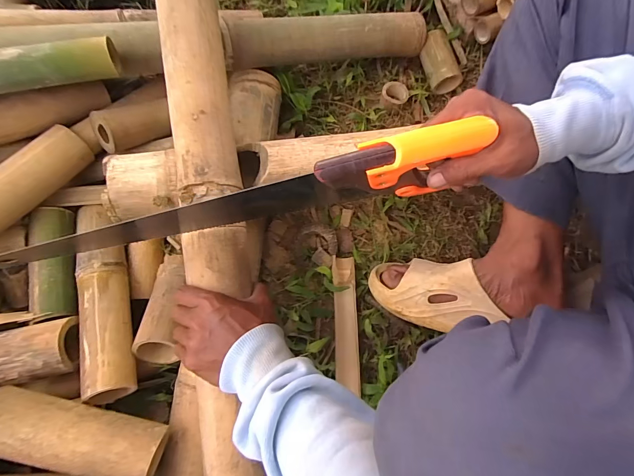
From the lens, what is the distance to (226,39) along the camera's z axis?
0.53 meters

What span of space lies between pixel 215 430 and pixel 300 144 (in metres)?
0.35

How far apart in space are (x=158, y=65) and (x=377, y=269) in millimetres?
450

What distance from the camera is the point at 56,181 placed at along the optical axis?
50.7 cm

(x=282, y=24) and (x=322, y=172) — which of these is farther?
(x=282, y=24)

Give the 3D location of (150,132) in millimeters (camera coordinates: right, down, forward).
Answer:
(-251, -161, 551)

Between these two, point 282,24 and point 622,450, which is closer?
point 622,450

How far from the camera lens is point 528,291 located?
0.43m

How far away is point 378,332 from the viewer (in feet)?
1.78

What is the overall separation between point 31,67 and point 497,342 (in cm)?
57.9

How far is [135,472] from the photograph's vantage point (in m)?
0.38

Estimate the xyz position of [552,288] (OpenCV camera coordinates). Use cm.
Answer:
(29.3, 6.2, 42.7)

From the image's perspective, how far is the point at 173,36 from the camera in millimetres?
423

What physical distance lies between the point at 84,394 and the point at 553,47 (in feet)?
2.16

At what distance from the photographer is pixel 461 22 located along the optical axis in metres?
0.65

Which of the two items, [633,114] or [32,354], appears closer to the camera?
[633,114]

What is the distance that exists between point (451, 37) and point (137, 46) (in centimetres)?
54.0

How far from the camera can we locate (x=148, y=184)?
0.44m

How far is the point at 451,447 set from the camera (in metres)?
0.15

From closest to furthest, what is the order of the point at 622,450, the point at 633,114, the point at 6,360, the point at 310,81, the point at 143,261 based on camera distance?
the point at 622,450 → the point at 633,114 → the point at 6,360 → the point at 143,261 → the point at 310,81

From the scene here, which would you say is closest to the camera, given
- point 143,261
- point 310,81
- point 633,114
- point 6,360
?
point 633,114

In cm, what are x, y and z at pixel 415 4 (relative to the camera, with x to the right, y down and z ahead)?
(19.3, -45.5, 68.5)

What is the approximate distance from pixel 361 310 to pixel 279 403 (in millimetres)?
276
